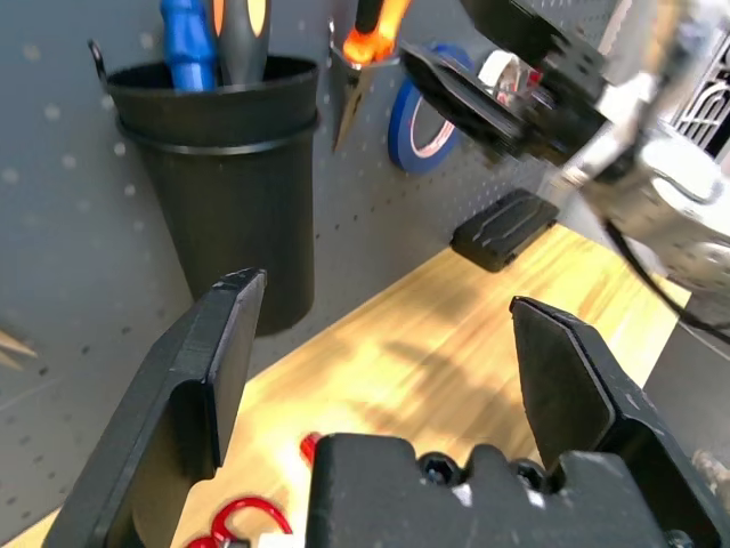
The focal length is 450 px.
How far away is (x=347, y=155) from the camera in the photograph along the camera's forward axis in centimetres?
36.2

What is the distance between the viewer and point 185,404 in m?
0.08

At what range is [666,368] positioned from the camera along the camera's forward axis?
119.5 centimetres

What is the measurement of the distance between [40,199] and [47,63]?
61 millimetres

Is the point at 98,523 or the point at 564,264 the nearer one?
the point at 98,523

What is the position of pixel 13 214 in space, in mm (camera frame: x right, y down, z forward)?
(-163, -29, 207)

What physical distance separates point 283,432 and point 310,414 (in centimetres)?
3.0

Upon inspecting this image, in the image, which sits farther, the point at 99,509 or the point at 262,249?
the point at 262,249

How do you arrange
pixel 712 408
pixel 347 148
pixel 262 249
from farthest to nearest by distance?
pixel 712 408 > pixel 347 148 > pixel 262 249

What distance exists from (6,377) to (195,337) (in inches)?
8.70

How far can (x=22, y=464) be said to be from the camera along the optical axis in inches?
10.52

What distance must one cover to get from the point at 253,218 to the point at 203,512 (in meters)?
0.28

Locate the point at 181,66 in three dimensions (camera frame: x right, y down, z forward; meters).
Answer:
(-0.077, -0.090, 0.190)

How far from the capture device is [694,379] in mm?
1168

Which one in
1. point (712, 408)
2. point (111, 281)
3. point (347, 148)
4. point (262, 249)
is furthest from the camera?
point (712, 408)

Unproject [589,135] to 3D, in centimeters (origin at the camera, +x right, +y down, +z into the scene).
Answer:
(13.4, -8.4, 26.3)

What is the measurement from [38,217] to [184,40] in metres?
0.11

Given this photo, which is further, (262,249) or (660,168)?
(660,168)

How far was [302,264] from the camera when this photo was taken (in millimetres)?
217

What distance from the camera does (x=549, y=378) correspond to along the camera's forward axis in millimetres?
98

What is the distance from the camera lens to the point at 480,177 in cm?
56.8

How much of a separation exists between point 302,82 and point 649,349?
50.1cm

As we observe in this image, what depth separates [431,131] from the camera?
0.43m
